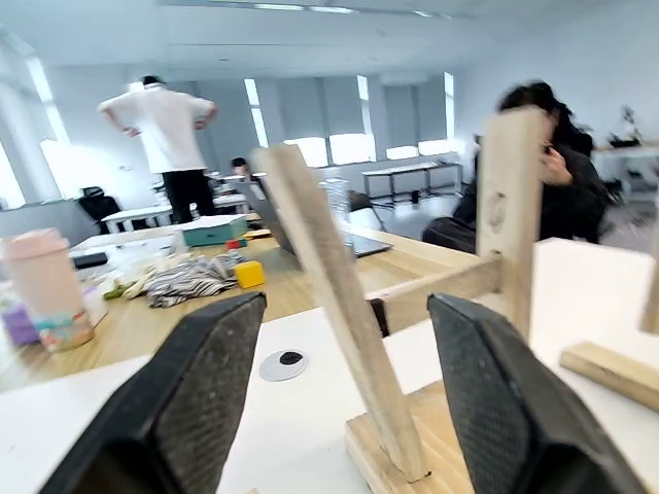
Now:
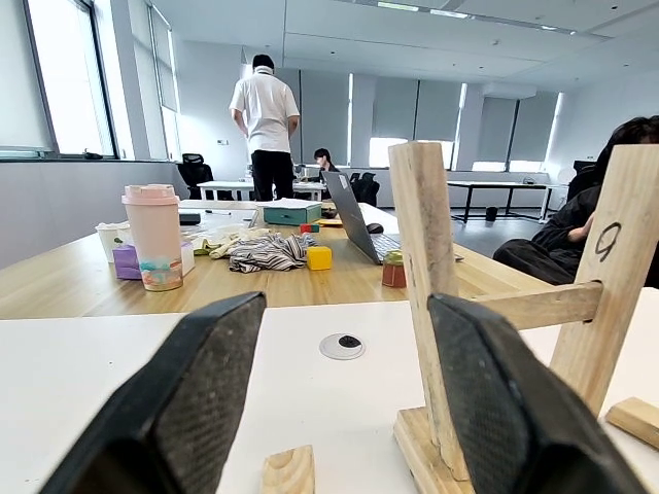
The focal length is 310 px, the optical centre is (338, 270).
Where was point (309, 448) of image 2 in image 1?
[255, 490]
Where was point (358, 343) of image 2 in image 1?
[300, 357]
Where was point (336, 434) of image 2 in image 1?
[287, 467]
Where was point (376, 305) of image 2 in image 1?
[316, 311]
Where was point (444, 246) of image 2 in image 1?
[337, 250]
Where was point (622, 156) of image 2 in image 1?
[492, 128]
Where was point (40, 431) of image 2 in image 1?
out of view
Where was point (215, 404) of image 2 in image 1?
on the gripper
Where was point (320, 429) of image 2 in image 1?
[270, 466]
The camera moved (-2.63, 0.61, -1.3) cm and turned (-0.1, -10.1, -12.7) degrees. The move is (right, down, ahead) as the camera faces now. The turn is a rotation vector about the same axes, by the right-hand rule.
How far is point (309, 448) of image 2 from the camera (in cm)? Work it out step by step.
Same point in image 1: (255, 490)
Lens distortion: small
With the camera's turn undone = (255, 490) rotated by (0.1, 10.1, 12.7) degrees = (267, 463)
Shift in x = 267 - 309 = -42 px
Pixels from centre = 267 - 338 = -71 px
Depth = (focal length * move right - pixels from centre * move ahead) / shift = (310 * (-2.63) - (-71) * (-1.3)) / (-42) = (-815.3 - 92.3) / (-42) = -907.6 / (-42) = 21.6 cm
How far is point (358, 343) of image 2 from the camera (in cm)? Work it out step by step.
Same point in image 1: (300, 357)
Lens distortion: small
With the camera's turn undone = (300, 357) rotated by (0.1, 10.1, 12.7) degrees = (336, 351)
Shift in x = 336 - 358 = -22 px
Pixels from centre = 336 - 338 = -2 px
Depth = (focal length * move right - pixels from centre * move ahead) / shift = (310 * (-2.63) - (-2) * (-1.3)) / (-22) = (-815.3 - 2.6) / (-22) = -817.9 / (-22) = 37.2 cm
